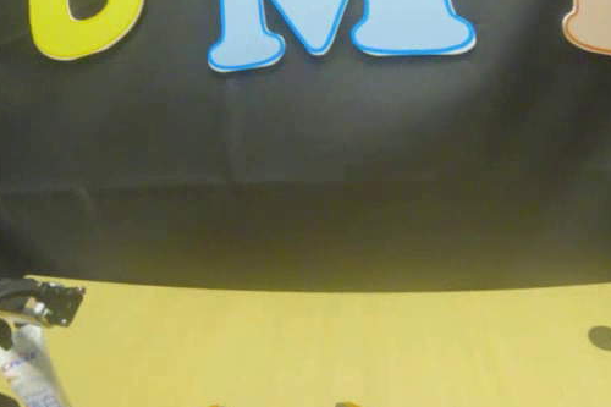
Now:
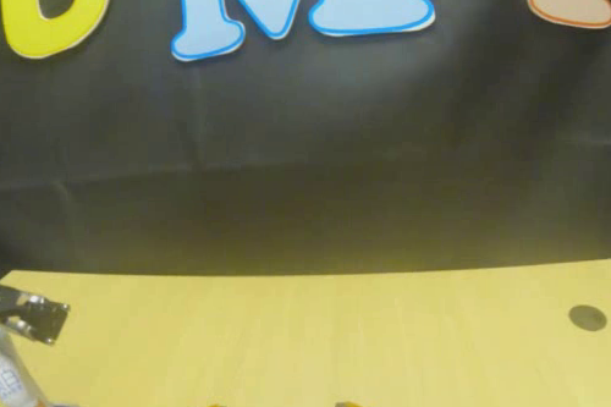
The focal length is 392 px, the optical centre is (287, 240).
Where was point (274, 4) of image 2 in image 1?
[316, 19]
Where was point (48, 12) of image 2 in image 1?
[78, 13]
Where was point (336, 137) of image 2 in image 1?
[371, 156]
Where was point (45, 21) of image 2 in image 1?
[75, 22]
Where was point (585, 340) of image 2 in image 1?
[602, 359]
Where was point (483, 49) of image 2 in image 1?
[518, 75]
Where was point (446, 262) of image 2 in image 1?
[470, 281]
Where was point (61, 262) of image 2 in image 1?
[80, 269]
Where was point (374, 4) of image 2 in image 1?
[416, 25]
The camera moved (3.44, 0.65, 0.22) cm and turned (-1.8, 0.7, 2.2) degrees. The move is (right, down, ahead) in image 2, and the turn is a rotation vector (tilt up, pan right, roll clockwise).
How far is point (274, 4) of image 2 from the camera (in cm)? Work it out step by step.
Same point in image 1: (316, 19)
Lens distortion: too large to triangulate
Depth by eye ≈ 41.3 cm
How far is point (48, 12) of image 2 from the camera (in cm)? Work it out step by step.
Same point in image 1: (78, 13)
Lens distortion: too large to triangulate
Depth by eye ≈ 47.8 cm
